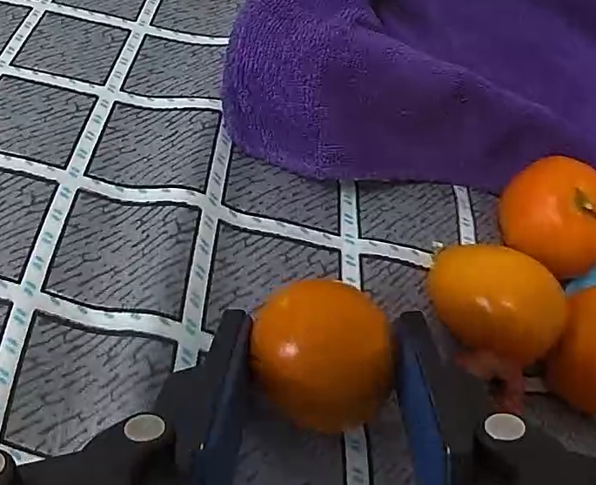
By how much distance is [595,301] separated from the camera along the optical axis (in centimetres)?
13.8

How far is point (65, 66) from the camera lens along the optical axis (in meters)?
0.165

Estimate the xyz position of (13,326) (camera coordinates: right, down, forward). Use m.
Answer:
(-0.067, 0.021, 0.113)

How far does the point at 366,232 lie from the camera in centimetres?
16.2

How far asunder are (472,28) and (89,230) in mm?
227

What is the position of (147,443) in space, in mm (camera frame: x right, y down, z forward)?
(-23, 31, 77)

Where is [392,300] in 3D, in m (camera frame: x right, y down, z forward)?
(0.027, 0.017, 0.150)

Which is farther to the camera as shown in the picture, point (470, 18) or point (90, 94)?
point (470, 18)

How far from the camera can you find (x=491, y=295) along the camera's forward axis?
132 millimetres

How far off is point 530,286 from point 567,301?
21 millimetres

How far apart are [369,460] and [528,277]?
63mm

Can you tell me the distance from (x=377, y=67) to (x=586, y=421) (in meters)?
0.124

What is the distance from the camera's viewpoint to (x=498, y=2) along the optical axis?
0.296m

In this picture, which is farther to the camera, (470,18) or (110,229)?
(470,18)

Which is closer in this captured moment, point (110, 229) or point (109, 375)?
point (109, 375)

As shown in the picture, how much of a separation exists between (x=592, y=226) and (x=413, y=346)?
0.088m

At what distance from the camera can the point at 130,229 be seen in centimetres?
13.7

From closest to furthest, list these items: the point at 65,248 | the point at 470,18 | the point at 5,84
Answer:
the point at 65,248
the point at 5,84
the point at 470,18

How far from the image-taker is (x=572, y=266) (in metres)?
0.157

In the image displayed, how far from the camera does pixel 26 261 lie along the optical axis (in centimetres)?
12.3

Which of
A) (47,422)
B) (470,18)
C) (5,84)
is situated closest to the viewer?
(47,422)

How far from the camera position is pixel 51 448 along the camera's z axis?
0.327 feet

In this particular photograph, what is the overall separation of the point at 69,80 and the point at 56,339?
0.092 metres
